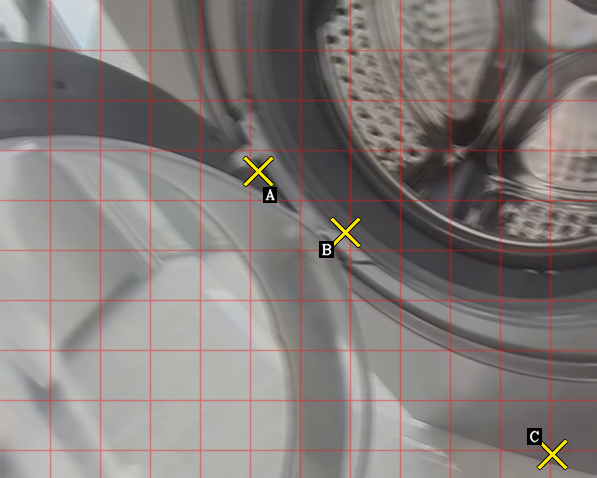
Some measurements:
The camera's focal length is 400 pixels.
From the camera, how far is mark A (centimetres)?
about 35.0 centimetres
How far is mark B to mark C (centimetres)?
about 34.9 centimetres
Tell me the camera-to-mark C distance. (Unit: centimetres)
about 34.2 centimetres
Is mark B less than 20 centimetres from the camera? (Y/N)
N
